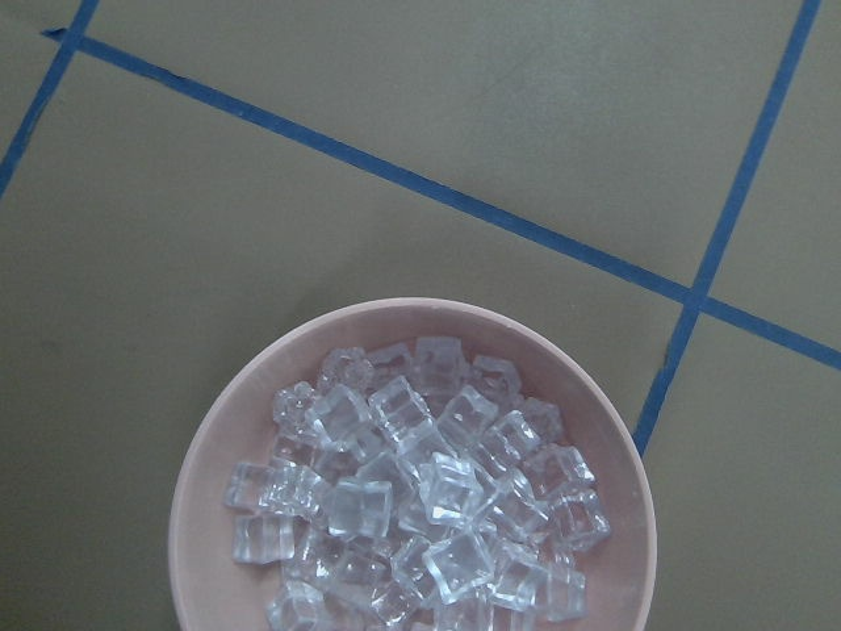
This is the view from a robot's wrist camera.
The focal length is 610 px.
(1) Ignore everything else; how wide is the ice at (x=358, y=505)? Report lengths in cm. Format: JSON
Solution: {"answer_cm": 3.0}
